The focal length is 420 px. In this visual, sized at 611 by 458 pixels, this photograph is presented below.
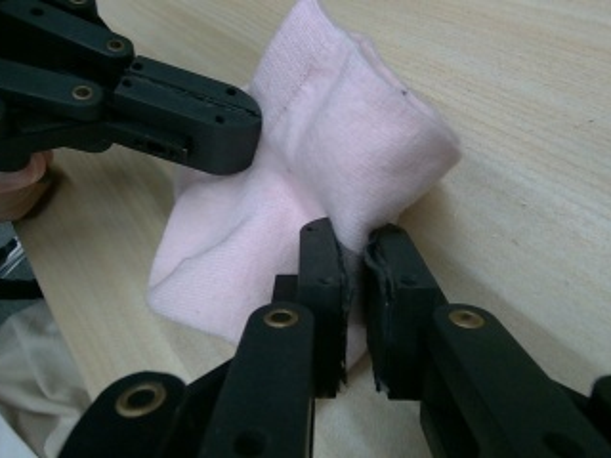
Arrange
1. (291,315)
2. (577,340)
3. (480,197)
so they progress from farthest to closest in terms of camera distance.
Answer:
(480,197) > (577,340) > (291,315)

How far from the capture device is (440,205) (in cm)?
12.0

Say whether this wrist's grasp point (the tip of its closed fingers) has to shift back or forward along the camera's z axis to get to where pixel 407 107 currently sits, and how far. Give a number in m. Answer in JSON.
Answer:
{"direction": "back", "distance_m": 0.033}

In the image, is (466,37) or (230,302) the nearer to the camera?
(230,302)

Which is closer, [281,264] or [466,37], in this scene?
[281,264]

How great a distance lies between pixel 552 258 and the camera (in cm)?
10.3

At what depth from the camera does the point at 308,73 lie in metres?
0.10

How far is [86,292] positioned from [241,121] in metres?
0.09

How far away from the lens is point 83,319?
153 mm

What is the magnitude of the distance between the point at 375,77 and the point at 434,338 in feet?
0.17

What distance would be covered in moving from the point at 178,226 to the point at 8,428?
0.469 feet

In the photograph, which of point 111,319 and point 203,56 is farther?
point 203,56

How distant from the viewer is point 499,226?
0.11 metres

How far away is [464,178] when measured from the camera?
120mm

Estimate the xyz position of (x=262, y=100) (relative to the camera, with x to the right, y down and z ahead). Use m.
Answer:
(-0.012, -0.038, 0.121)

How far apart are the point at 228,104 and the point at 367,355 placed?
0.08 meters

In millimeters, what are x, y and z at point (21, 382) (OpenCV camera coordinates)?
(-133, 73, 197)

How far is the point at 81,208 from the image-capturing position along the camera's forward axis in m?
0.18

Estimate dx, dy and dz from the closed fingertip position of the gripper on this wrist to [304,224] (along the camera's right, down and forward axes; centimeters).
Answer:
(-1.1, -0.8, -1.2)

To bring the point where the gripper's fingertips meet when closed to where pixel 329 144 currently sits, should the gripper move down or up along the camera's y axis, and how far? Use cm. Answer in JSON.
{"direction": "up", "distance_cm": 2.4}

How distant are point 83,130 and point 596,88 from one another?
0.476 ft

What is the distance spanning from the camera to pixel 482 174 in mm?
119

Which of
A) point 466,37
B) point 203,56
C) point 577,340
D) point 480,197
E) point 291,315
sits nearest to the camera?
point 291,315

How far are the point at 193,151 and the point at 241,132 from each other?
0.68 inches

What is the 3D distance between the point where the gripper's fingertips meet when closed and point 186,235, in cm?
4.9

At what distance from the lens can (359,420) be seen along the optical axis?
0.342 feet

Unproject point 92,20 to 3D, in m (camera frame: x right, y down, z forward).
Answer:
(-0.068, -0.067, 0.134)
